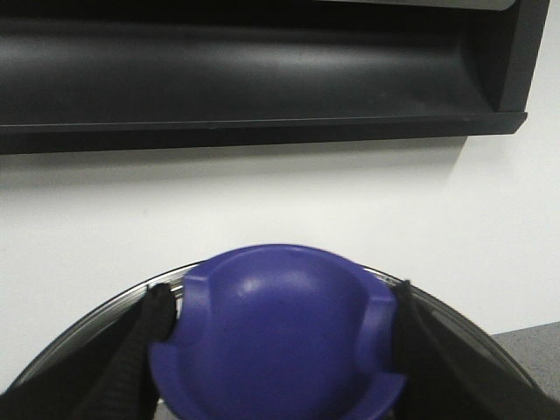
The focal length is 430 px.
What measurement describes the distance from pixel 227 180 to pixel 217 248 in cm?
7.3

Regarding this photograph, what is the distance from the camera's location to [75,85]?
346 mm

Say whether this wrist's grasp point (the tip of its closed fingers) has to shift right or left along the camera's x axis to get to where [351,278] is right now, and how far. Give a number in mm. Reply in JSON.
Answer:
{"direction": "right", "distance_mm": 19}

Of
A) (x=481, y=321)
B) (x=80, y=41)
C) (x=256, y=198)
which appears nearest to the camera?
(x=80, y=41)

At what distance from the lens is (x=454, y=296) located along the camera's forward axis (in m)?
0.567

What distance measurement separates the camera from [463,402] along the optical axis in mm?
71

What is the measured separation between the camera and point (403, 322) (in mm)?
97

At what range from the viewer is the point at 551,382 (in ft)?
1.698

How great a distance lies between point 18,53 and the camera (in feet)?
1.117

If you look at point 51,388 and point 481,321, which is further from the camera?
point 481,321

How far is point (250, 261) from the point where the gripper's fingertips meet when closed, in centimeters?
1.6

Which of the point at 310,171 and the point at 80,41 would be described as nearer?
the point at 80,41

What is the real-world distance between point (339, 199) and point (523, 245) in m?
0.281

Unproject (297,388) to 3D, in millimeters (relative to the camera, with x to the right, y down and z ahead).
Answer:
(4, 46, 103)

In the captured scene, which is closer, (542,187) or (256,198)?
(256,198)

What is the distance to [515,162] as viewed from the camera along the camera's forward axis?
53.9 centimetres

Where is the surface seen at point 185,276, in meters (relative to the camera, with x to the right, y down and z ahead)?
(-0.024, 0.021, 0.109)

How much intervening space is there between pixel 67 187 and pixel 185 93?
141mm

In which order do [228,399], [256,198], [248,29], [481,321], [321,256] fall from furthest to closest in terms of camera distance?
[481,321] → [256,198] → [248,29] → [321,256] → [228,399]

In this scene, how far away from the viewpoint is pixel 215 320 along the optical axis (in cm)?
10.6

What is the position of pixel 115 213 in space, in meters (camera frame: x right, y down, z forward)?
(-0.158, 0.019, 0.413)

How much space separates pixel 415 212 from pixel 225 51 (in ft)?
0.951

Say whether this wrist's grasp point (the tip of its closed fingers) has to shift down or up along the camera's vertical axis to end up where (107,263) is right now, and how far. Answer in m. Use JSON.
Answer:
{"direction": "down", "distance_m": 0.036}

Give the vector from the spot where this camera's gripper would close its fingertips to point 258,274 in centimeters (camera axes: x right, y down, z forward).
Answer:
(-0.6, -1.1, 0.1)

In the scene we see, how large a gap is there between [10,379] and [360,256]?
15.03 inches

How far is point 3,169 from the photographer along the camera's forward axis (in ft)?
1.236

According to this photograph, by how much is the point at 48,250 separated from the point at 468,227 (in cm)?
47.2
